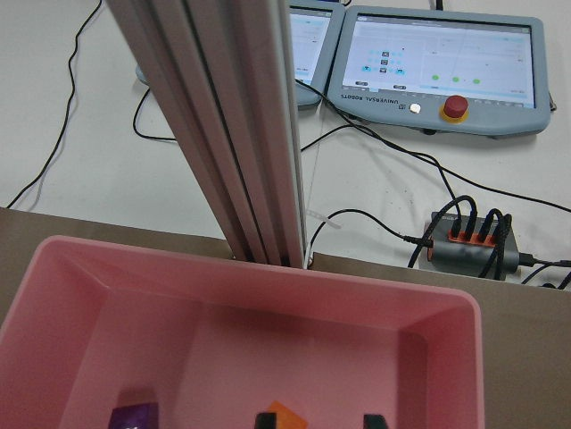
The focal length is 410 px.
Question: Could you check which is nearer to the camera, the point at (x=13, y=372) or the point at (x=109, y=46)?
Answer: the point at (x=13, y=372)

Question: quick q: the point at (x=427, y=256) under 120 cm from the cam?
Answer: yes

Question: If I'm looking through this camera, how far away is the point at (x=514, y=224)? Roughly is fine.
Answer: 51 cm

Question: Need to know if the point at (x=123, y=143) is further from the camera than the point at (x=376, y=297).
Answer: yes

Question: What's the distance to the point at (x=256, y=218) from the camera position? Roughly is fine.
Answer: 29 cm

